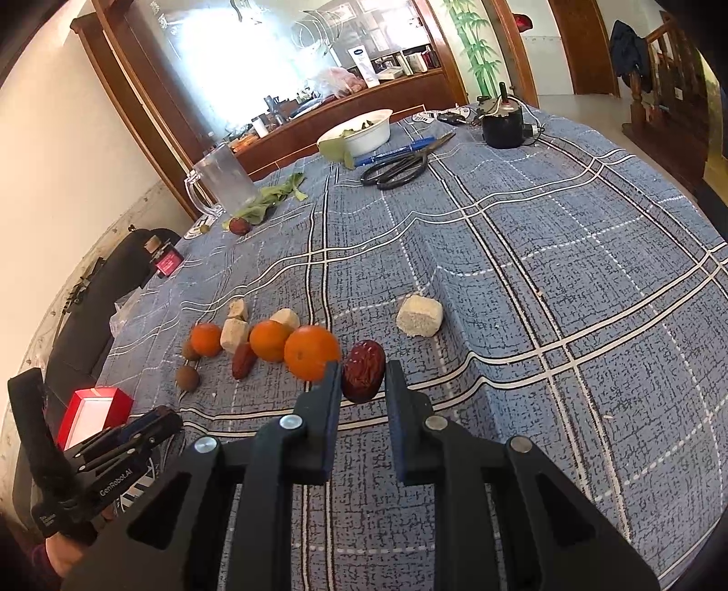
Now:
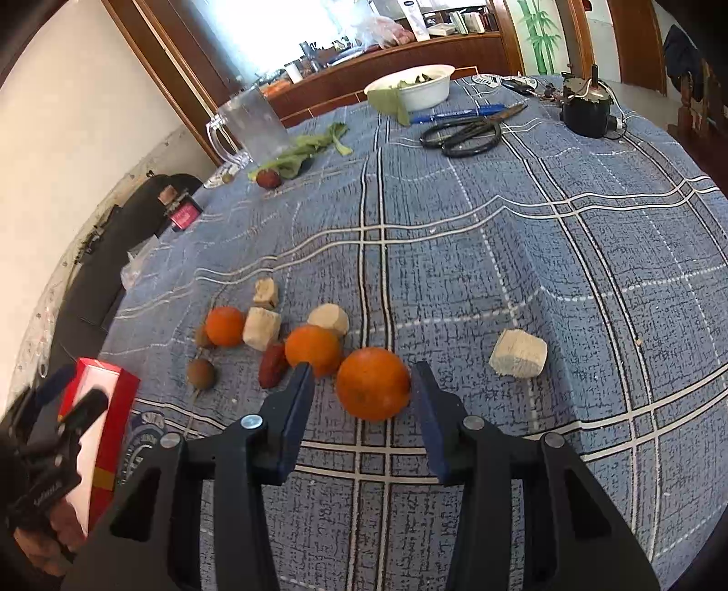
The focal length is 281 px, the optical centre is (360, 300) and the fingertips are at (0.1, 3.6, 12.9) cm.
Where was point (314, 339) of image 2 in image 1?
[269, 328]
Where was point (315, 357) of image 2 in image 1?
[271, 341]
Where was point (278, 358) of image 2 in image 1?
[246, 352]
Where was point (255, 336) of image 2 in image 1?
[228, 339]
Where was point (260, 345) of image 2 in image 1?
[233, 347]
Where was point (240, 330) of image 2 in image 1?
[217, 338]
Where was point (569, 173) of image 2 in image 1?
[480, 182]
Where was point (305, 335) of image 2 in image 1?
[263, 326]
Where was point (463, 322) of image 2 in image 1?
[382, 306]
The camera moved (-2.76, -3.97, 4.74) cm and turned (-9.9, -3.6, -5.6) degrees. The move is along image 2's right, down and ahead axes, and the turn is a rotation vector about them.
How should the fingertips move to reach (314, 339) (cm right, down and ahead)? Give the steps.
Same point in image 1: (269, 328)
Lens distortion: small
Without the rotation = (269, 328) rotated by (9.9, 3.6, 5.6) degrees = (288, 271)
Parallax in y = 271 - 339 = -68 px
Pixels from centre = 271 - 300 = -29 px
Depth = (focal length × move down - pixels from centre × move ahead) / parallax = (281 × (-3.97) - (-29) × 4.74) / (-68) = (-1115.57 - (-137.46)) / (-68) = -978.11 / (-68) = 14.4 cm
Right of the camera = (x - centre x) × depth / focal length = (314 - 360) × 14.4 / 281 = -2.4 cm
Down from the camera = (y - centre y) × depth / focal length = (339 - 300) × 14.4 / 281 = 2.0 cm
From the fingertips = (right, down, depth) - fingertips = (-2.4, 2.0, 14.4) - (0.1, 3.6, 12.9) = (-2.5, -1.6, 1.5) cm
Between the fingers? no
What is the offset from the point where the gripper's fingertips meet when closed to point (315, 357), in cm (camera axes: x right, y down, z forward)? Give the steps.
Same point in image 1: (271, 341)
Lens distortion: small
Without the rotation = (271, 341) rotated by (9.9, 3.6, 5.6) degrees = (290, 284)
Parallax in y = 284 - 357 = -73 px
Pixels from centre = 284 - 300 = -16 px
Depth = (focal length × move down - pixels from centre × move ahead) / parallax = (281 × (-3.97) - (-16) × 4.74) / (-73) = (-1115.57 - (-75.84)) / (-73) = -1039.73 / (-73) = 14.2 cm
Right of the camera = (x - centre x) × depth / focal length = (315 - 360) × 14.2 / 281 = -2.3 cm
Down from the camera = (y - centre y) × depth / focal length = (357 - 300) × 14.2 / 281 = 2.9 cm
From the fingertips = (right, down, depth) - fingertips = (-2.3, 2.9, 14.2) - (0.1, 3.6, 12.9) = (-2.4, -0.7, 1.3) cm
Between the fingers? maybe
